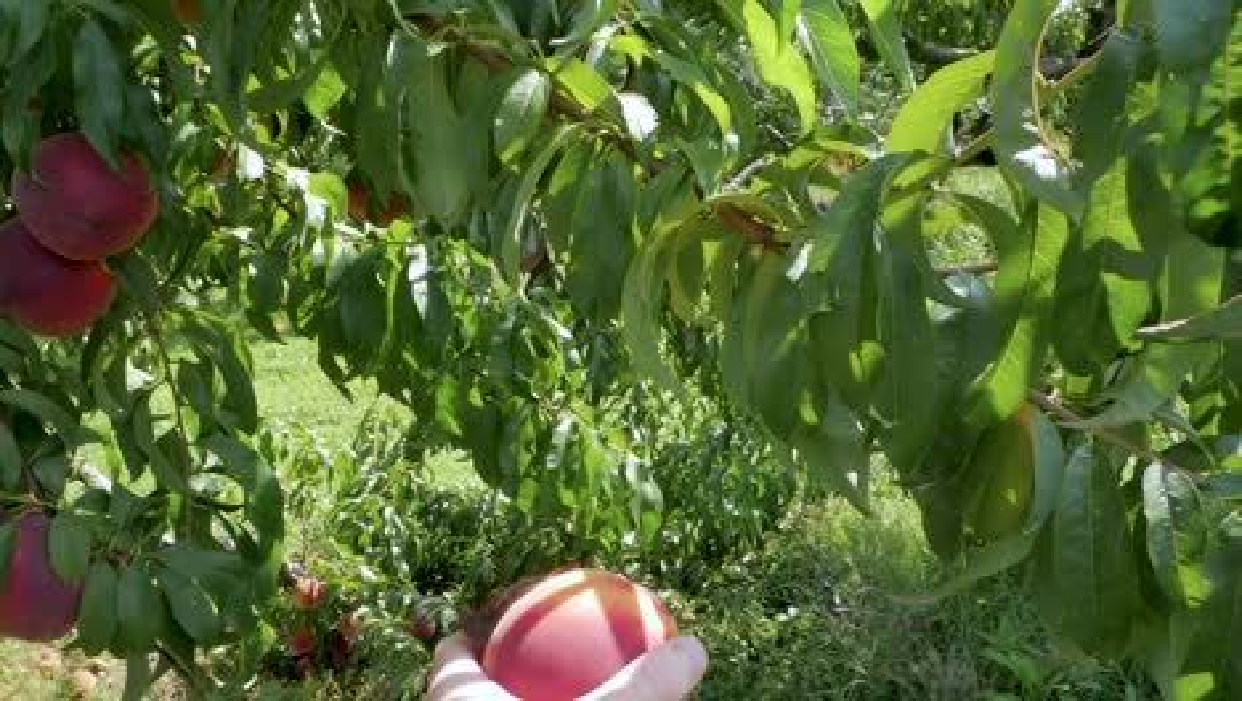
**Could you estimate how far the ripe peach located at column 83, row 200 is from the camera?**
~1.51 metres

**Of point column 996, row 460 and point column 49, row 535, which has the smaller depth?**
Point column 996, row 460

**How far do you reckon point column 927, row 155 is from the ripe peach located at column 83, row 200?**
~0.65 metres

